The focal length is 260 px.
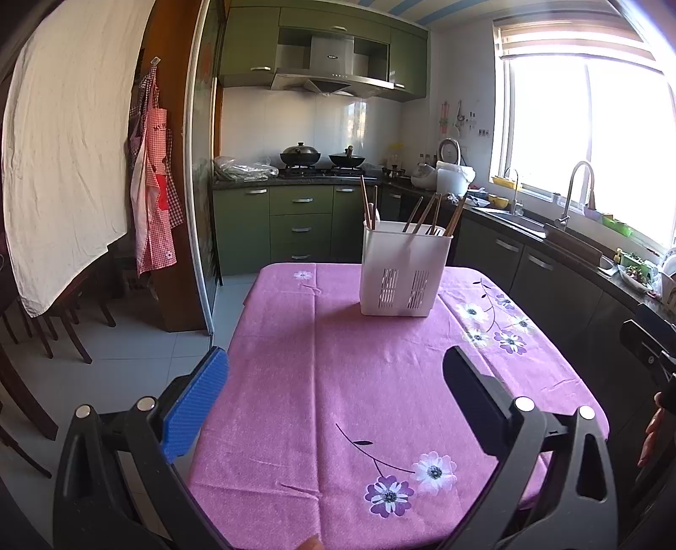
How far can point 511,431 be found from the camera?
56mm

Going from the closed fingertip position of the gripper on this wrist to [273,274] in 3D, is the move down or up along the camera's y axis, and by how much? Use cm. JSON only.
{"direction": "up", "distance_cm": 4.2}

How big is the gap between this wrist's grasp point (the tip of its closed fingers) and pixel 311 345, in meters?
0.265

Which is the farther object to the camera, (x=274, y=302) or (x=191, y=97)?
(x=191, y=97)

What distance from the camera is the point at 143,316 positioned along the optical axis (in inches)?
57.46

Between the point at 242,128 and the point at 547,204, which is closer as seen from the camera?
the point at 547,204

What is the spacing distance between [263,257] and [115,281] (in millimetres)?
1322

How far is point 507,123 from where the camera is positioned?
1337mm

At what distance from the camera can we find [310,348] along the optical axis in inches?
14.96

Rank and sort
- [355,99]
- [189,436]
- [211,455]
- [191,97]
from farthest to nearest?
1. [355,99]
2. [191,97]
3. [211,455]
4. [189,436]

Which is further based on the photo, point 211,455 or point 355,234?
point 355,234

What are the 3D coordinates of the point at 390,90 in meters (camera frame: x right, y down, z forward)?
(0.463, -1.573, 1.742)

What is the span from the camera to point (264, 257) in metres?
1.941

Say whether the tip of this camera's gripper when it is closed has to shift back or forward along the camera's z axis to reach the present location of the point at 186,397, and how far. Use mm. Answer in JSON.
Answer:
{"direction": "back", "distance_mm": 58}

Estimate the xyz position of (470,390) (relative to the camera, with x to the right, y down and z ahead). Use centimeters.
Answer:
(5.1, 4.3, 8.2)

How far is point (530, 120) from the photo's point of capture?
116.2 centimetres

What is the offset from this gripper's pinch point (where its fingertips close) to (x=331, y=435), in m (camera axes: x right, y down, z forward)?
(-0.004, 0.140, 0.120)

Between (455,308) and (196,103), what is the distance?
5.042 feet

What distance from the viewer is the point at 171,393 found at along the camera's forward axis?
0.233 ft

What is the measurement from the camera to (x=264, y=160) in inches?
80.41

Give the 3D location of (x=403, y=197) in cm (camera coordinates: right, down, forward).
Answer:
(46.8, -54.9, 168.8)

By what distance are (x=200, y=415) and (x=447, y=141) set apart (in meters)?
2.063

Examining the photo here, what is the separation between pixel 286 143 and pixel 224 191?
2.635ft

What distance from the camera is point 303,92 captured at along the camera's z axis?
189.0 cm

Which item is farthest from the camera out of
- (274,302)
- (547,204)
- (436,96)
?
(436,96)

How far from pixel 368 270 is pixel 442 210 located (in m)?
1.118

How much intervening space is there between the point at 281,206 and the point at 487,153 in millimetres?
1570
